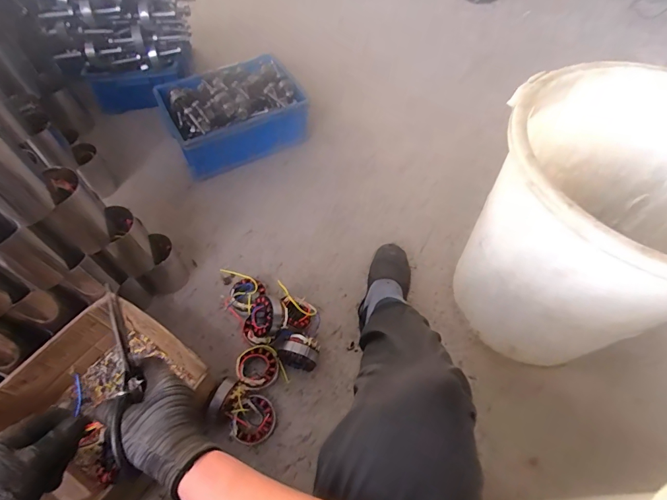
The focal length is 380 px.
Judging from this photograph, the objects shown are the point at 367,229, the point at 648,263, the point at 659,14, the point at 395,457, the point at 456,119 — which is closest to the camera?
the point at 395,457

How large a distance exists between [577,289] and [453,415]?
12.49 inches

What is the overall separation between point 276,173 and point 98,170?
0.500 m

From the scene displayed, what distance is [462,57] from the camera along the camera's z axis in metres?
1.472

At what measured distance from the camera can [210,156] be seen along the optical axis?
3.585 feet

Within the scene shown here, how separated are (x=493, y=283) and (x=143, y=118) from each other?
1151mm

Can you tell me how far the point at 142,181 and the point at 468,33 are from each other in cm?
136.3

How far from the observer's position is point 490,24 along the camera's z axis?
61.09 inches

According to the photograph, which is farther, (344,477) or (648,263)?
(648,263)

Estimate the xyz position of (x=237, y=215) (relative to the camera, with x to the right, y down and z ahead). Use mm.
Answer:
(-267, -95, 1032)

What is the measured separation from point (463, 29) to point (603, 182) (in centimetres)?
106.0

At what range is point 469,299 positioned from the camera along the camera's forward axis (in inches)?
32.15

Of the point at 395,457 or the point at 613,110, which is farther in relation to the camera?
the point at 613,110

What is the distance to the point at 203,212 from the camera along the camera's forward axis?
3.416ft

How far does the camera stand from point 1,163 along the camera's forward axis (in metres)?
0.505

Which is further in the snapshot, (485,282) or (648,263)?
(485,282)

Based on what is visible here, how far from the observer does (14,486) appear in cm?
34.1

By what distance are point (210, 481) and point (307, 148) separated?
104.6 centimetres

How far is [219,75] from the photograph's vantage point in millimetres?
1122

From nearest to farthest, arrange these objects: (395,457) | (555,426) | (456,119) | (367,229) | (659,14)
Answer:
(395,457)
(555,426)
(367,229)
(456,119)
(659,14)

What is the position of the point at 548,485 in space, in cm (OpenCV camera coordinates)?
(41.0, 45.1, 72.9)

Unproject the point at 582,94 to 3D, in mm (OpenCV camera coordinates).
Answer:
(426, -266, 657)

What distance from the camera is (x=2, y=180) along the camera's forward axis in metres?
0.541
